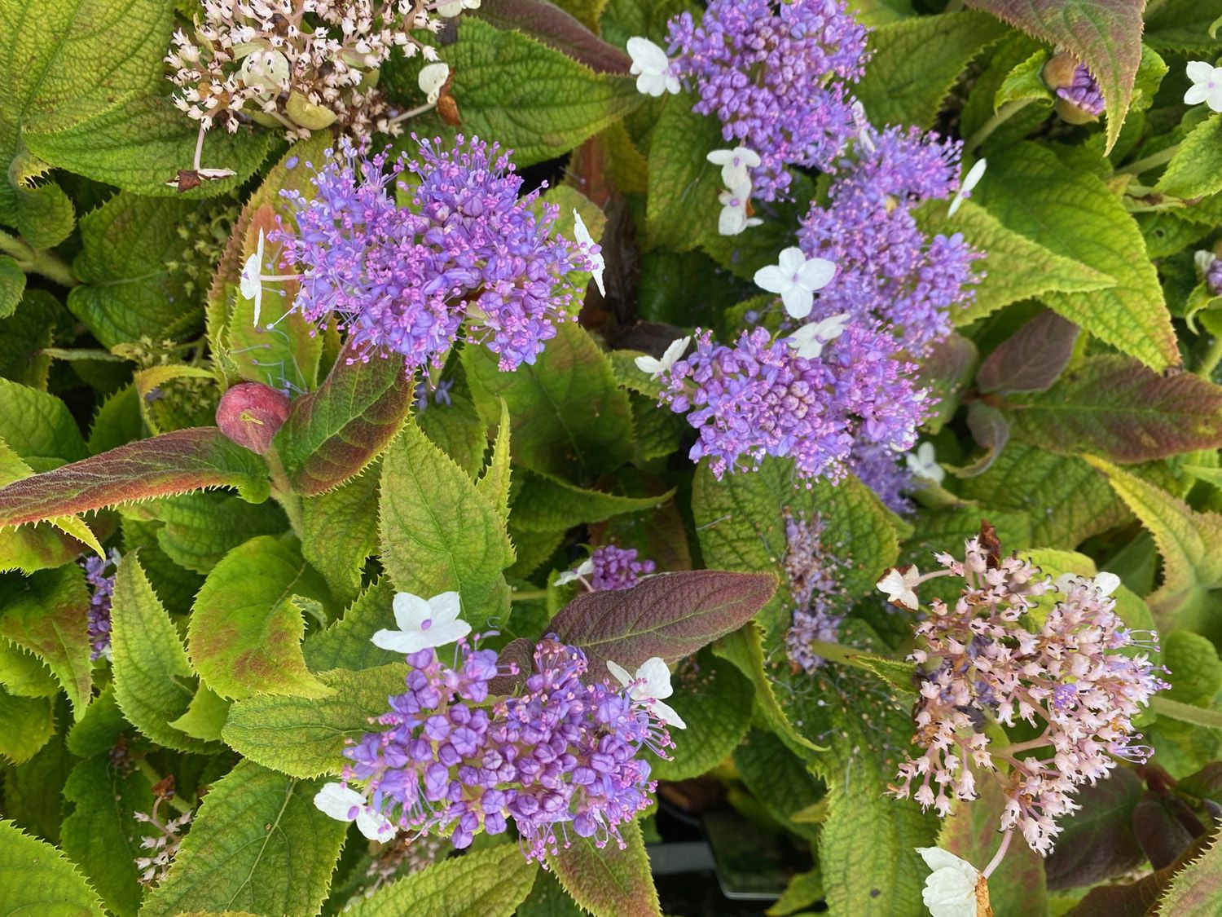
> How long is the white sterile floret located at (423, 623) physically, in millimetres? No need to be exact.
24
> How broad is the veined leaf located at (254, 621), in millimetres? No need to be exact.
32
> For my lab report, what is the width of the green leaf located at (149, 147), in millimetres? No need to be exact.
59
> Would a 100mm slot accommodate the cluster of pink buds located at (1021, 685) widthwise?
Yes.
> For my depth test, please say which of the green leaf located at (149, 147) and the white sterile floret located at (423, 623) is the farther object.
green leaf
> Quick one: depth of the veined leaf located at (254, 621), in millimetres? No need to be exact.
348
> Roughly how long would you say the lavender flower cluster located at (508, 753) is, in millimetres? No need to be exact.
81
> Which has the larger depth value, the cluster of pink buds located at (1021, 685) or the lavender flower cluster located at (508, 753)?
cluster of pink buds
